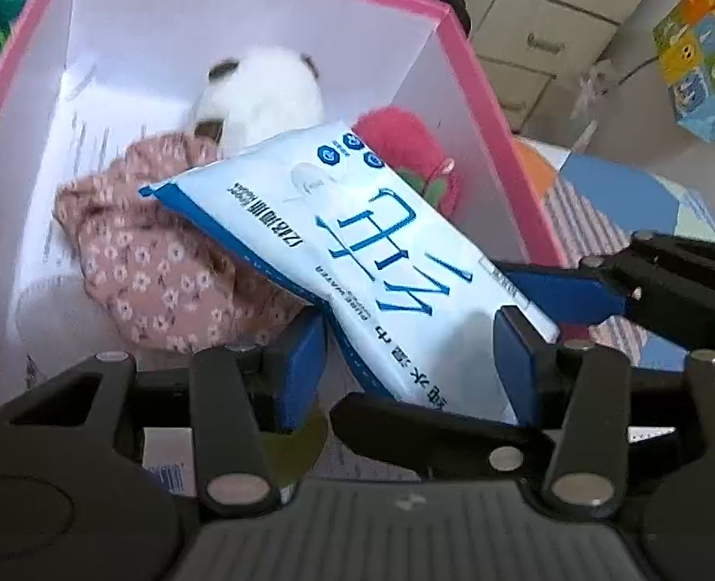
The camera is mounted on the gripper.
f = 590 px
Identify the one closer to the camera: point (x=665, y=375) or point (x=633, y=295).
Answer: Point (x=665, y=375) is closer to the camera.
I need the actual distance from point (x=122, y=3) to point (x=665, y=375), not the on-screen one.
Answer: Estimated: 11.2 inches.
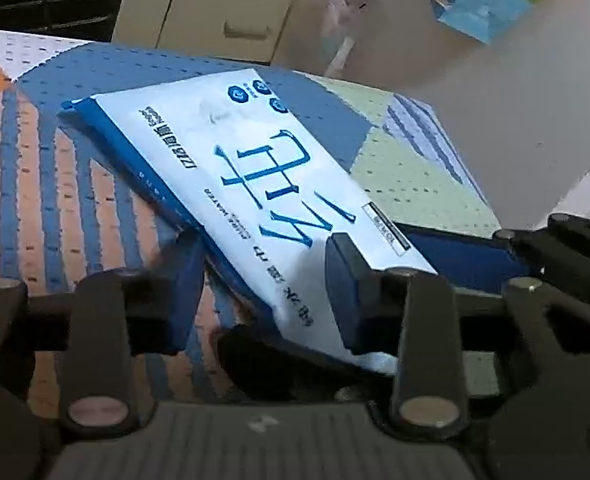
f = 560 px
Identify the one closer to the camera: point (x=156, y=82) or point (x=570, y=76).
Answer: Point (x=156, y=82) is closer to the camera.
I need the actual distance from point (x=156, y=82) to point (x=439, y=235), not the on-screen one.
Answer: Estimated: 4.8 inches.
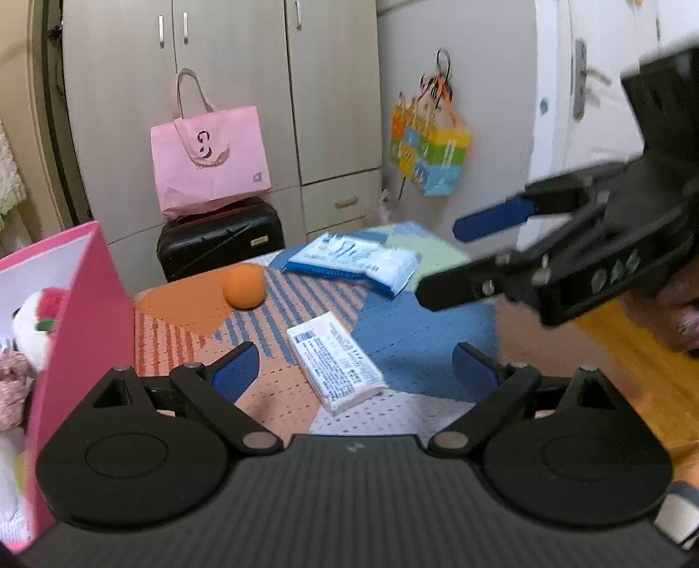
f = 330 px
Identify the one closer to the camera: point (x=168, y=345) or point (x=475, y=144).
Answer: Point (x=168, y=345) is closer to the camera.
I need the actual distance from point (x=443, y=224) to point (x=166, y=265), not the on-screen one.
Answer: Estimated: 32.4 inches.
